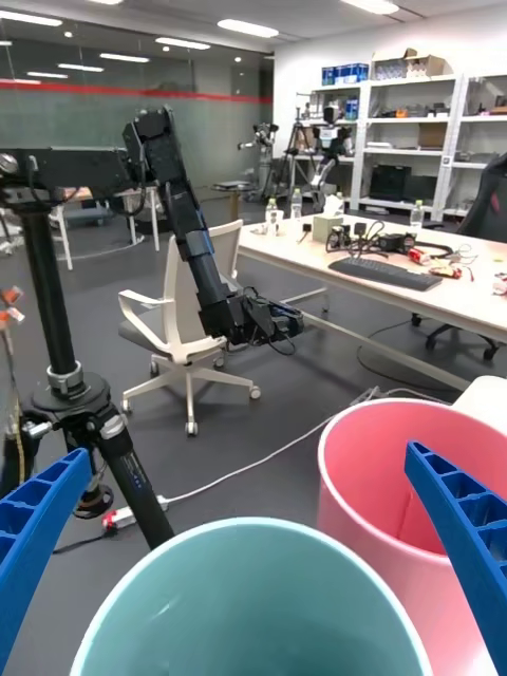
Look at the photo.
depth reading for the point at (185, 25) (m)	6.40
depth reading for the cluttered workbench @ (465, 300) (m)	1.45
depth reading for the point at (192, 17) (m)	6.01
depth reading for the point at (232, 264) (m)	1.90
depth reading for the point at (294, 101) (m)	7.47
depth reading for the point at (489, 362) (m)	2.63
